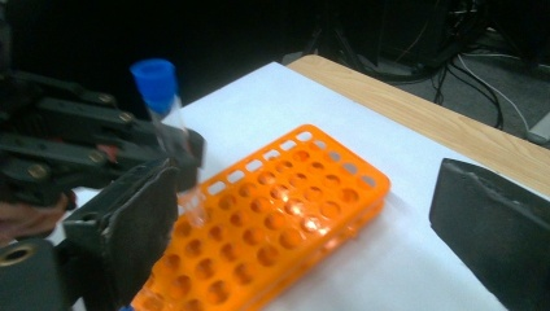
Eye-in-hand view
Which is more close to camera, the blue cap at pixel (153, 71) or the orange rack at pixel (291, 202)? blue cap
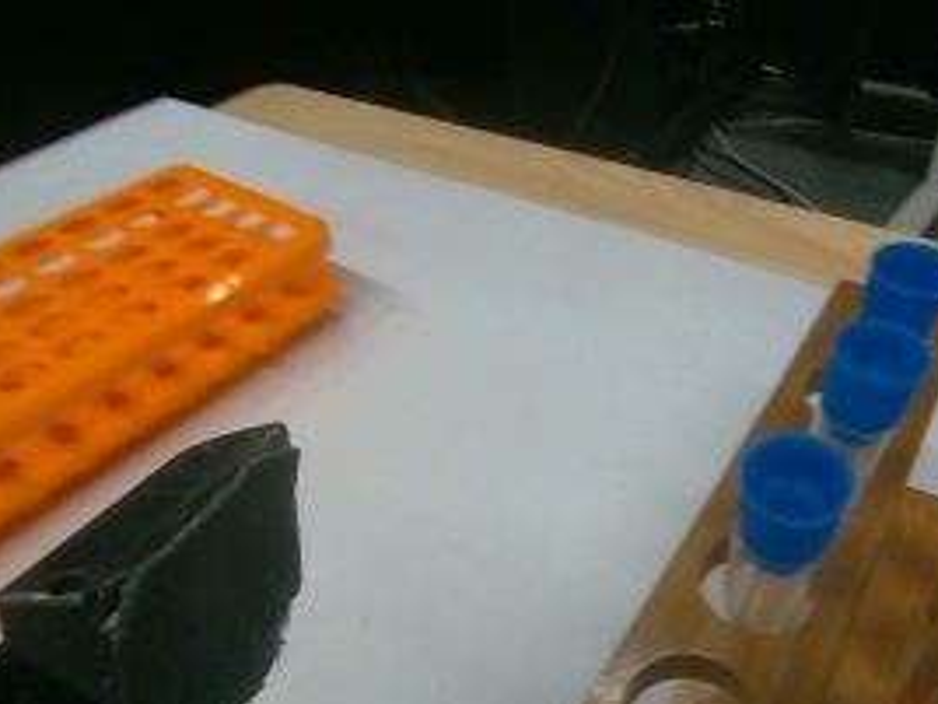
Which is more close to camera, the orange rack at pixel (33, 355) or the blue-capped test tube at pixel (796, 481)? blue-capped test tube
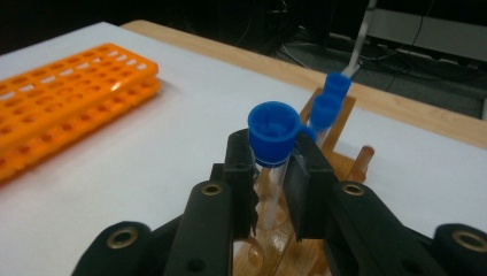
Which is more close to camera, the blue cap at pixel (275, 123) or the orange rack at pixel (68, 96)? blue cap
